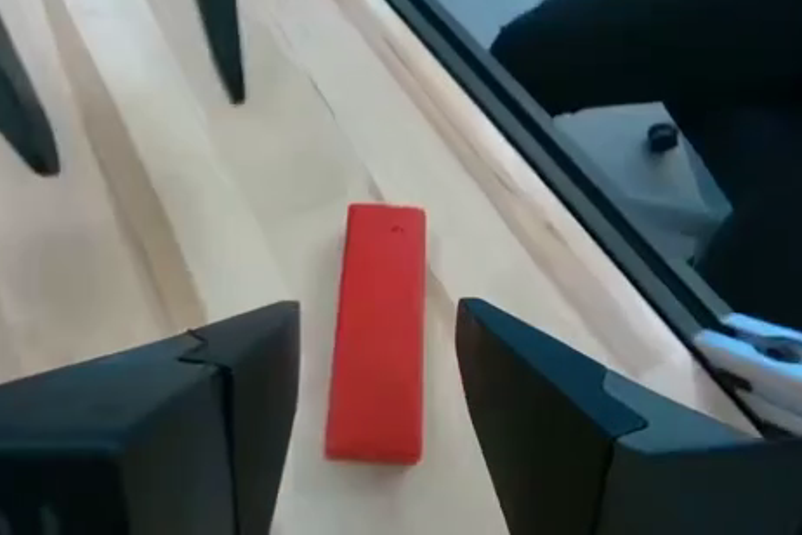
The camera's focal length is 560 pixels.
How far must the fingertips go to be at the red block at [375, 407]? About 4.4 centimetres from the red block at [375, 407].
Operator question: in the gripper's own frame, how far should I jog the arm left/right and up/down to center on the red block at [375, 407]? Shift 0.3 centimetres right and 3.7 centimetres down.
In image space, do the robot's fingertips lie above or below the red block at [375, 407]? In the shot, the robot's fingertips are above the red block at [375, 407].
